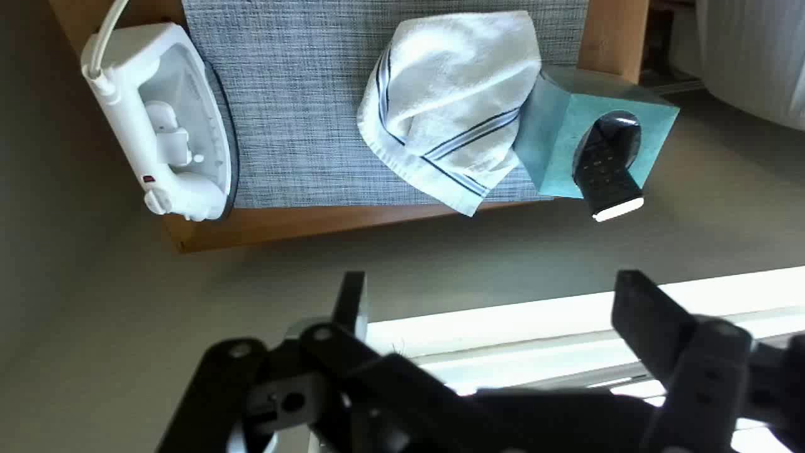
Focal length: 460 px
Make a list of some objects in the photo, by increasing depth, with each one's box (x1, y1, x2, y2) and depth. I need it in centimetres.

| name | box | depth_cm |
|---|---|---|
| teal tissue box | [513, 66, 679, 198] | 46.5 |
| white clothes iron | [81, 16, 239, 221] | 50.3 |
| white striped towel | [357, 11, 541, 216] | 54.1 |

